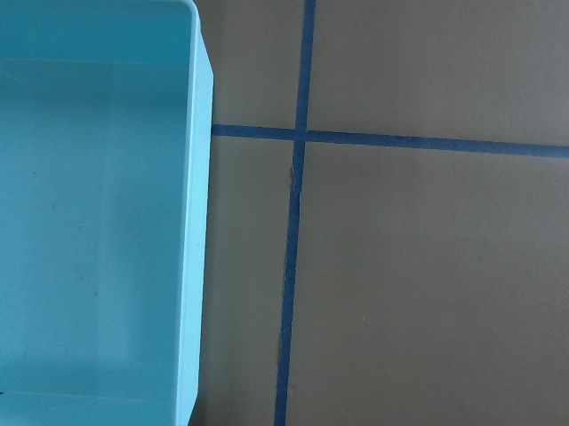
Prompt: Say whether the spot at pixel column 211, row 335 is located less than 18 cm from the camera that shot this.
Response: Nope.

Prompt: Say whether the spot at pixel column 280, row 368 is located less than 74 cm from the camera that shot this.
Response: Yep.

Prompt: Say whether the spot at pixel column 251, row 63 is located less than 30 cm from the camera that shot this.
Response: Nope.

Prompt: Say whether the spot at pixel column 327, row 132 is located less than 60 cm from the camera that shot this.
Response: Yep.

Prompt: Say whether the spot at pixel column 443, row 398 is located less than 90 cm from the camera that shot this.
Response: Yep.

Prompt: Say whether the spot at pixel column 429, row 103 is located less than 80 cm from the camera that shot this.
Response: Yep.

